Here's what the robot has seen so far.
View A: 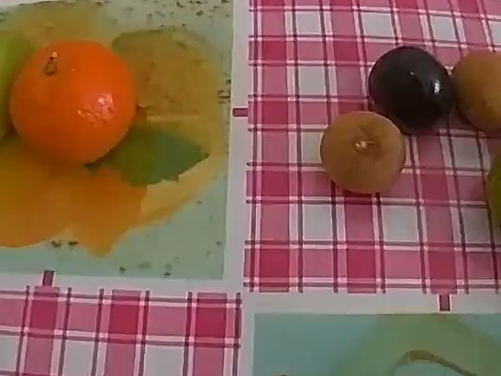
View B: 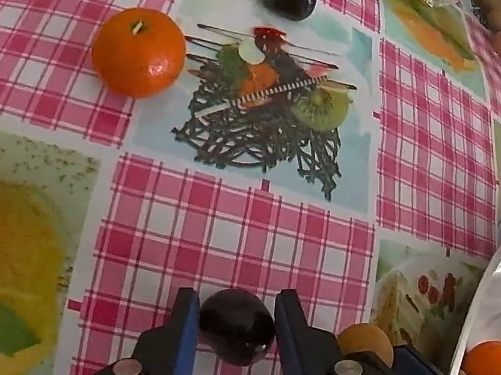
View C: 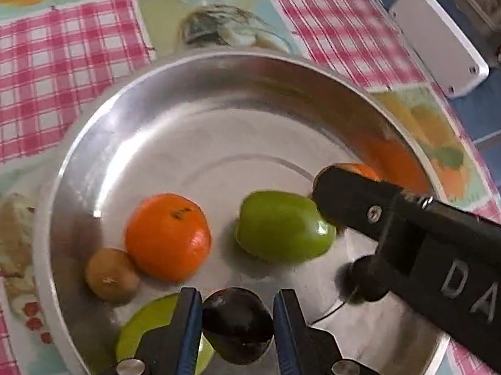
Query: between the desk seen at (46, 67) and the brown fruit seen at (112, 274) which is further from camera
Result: desk
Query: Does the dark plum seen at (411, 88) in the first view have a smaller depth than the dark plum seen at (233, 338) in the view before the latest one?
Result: No.
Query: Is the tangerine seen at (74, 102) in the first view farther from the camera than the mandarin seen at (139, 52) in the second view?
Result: Yes.
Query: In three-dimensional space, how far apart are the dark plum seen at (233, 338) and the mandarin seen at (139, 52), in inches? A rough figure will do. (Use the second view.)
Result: 4
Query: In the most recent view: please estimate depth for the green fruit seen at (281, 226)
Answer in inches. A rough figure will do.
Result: 7
